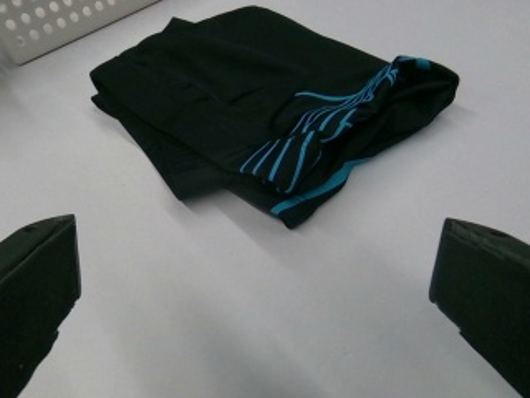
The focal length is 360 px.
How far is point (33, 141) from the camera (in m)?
0.277
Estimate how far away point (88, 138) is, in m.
0.268
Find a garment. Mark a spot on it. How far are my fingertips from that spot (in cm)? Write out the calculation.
Where the fingertips would meet: pixel (246, 226), depth ≈ 11.2 cm
Garment: pixel (257, 108), depth ≈ 23.3 cm
Ahead = object depth − fingertip depth = 23.3 − 11.2 = 12.1 cm
Right of the fingertips ≈ 1.7 cm
Down from the fingertips ≈ -6.7 cm
Straight-line distance = √(ahead² + right² + down²) = √(12.1² + 1.7² + (-6.7)²) = 13.9 cm
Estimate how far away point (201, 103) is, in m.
0.240
